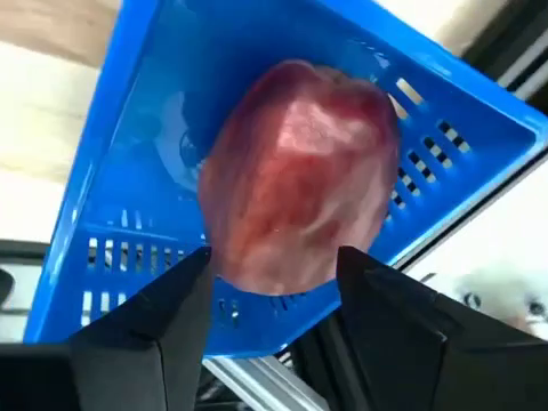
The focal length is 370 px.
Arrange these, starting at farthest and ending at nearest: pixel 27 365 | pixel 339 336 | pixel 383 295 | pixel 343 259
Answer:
pixel 339 336, pixel 343 259, pixel 383 295, pixel 27 365

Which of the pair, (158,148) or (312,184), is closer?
(312,184)

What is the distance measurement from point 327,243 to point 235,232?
0.104 feet

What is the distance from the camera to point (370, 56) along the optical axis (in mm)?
141

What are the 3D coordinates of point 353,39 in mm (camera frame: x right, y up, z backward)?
(28, 59, -133)

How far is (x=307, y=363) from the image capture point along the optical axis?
19.6 centimetres

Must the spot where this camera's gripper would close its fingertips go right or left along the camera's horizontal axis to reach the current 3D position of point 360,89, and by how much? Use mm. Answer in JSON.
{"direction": "right", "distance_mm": 23}

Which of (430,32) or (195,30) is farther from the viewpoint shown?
(430,32)

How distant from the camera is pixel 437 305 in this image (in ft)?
0.238

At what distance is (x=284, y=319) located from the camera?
0.599 feet

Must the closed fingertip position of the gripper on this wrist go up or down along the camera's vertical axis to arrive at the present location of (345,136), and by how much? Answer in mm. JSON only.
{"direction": "up", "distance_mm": 39}

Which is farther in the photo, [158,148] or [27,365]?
[158,148]

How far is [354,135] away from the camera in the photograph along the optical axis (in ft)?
0.364

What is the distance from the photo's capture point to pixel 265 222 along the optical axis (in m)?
0.111

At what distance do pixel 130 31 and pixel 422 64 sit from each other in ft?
0.237

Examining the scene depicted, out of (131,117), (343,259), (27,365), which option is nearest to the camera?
(27,365)

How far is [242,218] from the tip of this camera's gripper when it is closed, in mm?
19

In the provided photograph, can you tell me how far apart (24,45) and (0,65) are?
0.47 inches

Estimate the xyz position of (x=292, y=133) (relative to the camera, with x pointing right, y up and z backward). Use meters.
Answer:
(0.005, 0.020, -0.103)

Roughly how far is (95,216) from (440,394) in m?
0.152

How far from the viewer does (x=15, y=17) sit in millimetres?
108

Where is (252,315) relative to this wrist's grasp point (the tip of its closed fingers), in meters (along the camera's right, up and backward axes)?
(-0.014, -0.036, -0.075)

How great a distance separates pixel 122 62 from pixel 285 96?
0.045 metres

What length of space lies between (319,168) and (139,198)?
9.3 cm

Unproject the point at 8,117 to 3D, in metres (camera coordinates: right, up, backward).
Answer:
(-0.100, 0.033, -0.132)

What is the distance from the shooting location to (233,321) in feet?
0.580

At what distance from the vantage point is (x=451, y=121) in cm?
14.4
